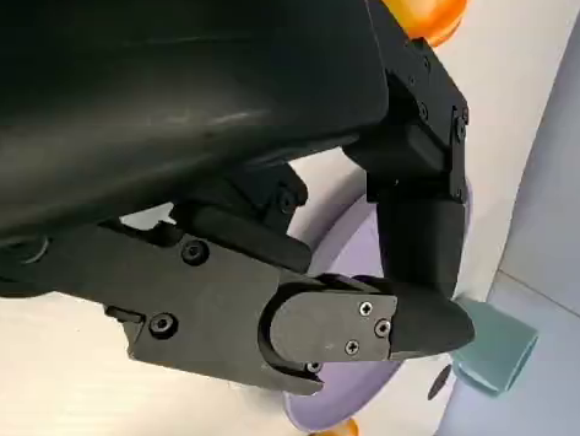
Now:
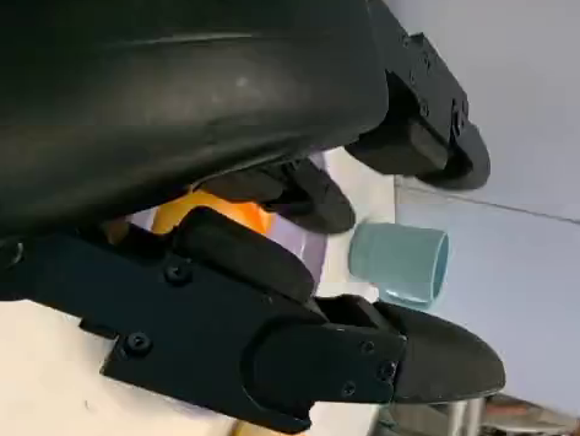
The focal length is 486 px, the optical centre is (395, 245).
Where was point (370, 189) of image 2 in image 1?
[477, 269]
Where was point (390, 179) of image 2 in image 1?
[494, 263]
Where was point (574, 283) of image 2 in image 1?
out of view
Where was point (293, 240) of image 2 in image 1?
hidden
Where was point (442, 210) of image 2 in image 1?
[533, 308]
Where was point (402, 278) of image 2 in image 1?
[483, 360]
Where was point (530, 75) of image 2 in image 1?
out of view
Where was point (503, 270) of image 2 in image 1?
[573, 385]
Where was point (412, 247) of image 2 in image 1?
[502, 335]
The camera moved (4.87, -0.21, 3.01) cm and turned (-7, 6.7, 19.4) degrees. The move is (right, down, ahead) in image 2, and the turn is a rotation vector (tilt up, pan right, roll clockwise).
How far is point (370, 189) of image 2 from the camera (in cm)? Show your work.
Same point in image 1: (477, 269)
Lens distortion: small
With the camera's turn undone = (477, 269) rotated by (7, -6.7, -19.4) degrees = (414, 192)
Disparity in x = 414 - 370 = 44 px
Pixels from centre = 414 - 395 = 19 px
Depth = (focal length * move right - pixels from centre * move ahead) / disparity = (486 * 4.87 - 19 * 3.01) / 44 = (2366.82 - 57.19) / 44 = 2309.63 / 44 = 52.5 cm
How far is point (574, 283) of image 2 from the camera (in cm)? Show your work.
Same point in image 1: out of view, so can't triangulate
Estimated depth ~ 57.3 cm
